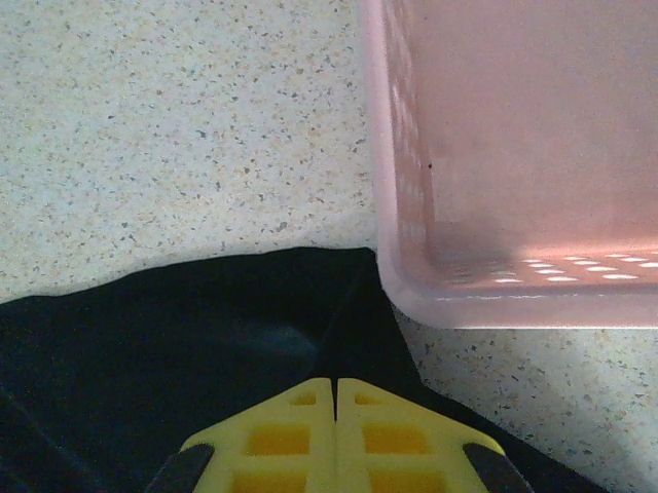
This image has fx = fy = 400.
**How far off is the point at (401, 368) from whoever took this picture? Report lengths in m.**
0.185

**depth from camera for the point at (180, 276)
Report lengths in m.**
0.240

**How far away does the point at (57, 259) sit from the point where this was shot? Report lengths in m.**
0.271

